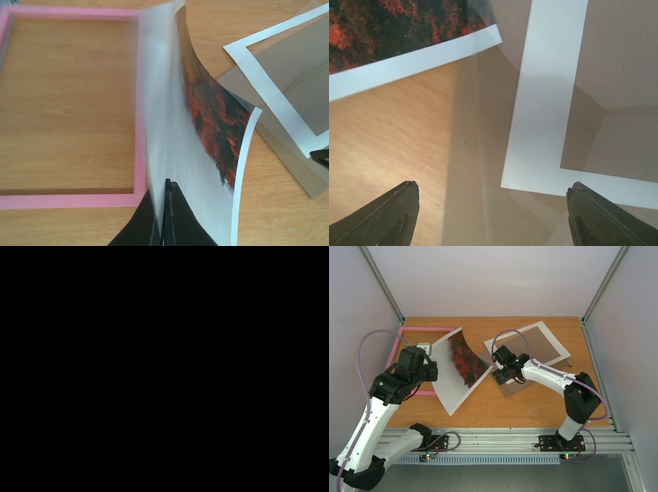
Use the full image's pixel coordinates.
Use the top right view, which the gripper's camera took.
Side offset from my fingertips to the brown backing board near (x=483, y=153)? Reply in plain English.

0.4 in left, roughly.

How much more must the gripper move forward for its fingers to be level with the brown backing board near (x=483, y=153)? Reply in plain English.

Roughly 3.1 in ahead of the tips.

